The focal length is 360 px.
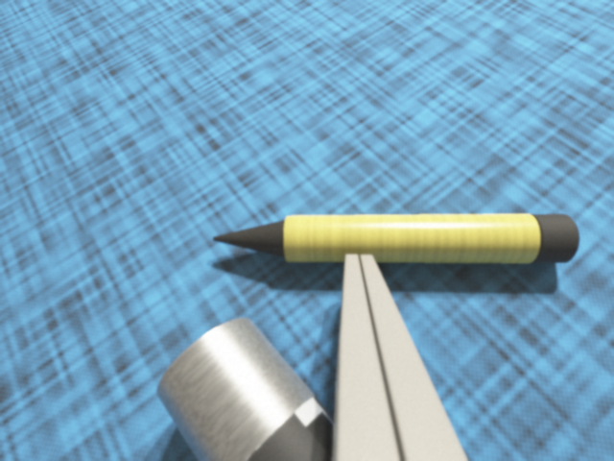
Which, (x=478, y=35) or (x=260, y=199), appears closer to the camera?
(x=260, y=199)

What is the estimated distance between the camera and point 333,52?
0.630ft

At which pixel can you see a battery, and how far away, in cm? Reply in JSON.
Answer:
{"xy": [244, 400], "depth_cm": 8.7}

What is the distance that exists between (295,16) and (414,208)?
5.62 inches

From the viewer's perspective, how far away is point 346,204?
14.8cm

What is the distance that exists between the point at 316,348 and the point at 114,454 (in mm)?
72

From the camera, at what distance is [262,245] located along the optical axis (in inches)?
5.10

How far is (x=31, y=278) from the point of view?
0.479ft

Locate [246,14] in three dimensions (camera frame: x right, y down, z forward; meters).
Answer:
(-0.037, -0.130, 0.215)

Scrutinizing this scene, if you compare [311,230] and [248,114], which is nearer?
[311,230]

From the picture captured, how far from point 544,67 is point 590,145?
0.049 m

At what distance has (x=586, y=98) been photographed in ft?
0.529

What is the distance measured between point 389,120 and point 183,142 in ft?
0.323

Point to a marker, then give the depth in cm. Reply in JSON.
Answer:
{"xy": [415, 238], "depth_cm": 12.0}

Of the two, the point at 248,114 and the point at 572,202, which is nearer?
the point at 572,202

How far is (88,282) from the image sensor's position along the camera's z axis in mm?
143

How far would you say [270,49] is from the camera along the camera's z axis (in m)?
0.198

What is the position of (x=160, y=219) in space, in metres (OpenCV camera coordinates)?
(-0.063, -0.005, 0.153)

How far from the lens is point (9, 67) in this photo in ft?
0.701
